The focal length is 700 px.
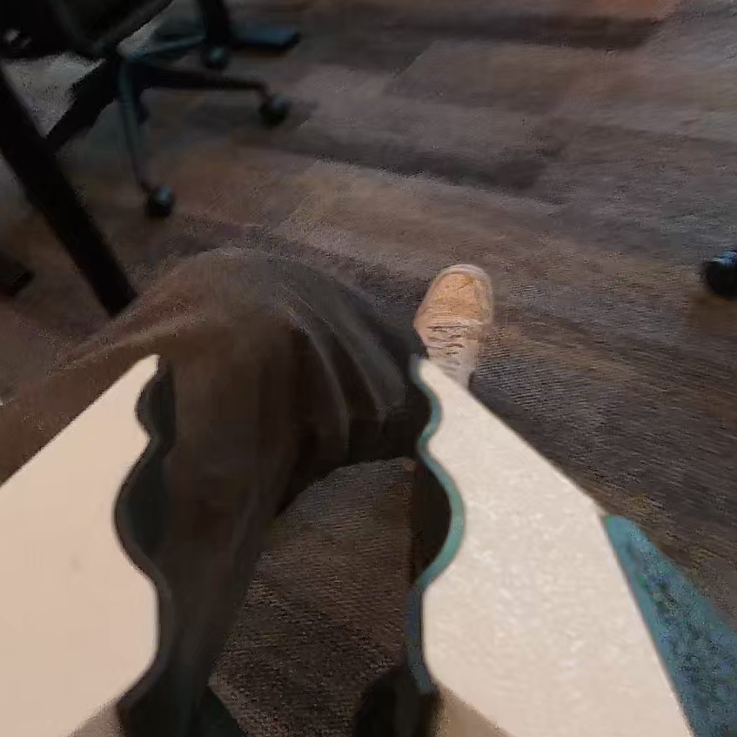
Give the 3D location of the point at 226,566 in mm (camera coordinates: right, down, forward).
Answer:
(-57, 79, 262)

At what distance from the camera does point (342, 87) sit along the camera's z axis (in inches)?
71.54

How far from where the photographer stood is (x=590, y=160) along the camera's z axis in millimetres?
1422

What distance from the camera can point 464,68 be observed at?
1.745 m

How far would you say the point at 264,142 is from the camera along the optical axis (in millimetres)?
1728

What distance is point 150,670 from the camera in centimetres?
6.7

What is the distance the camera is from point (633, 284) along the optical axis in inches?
46.85

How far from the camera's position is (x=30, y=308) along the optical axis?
1489 millimetres

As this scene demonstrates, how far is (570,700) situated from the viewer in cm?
6.8

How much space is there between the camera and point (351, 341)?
1.044 ft
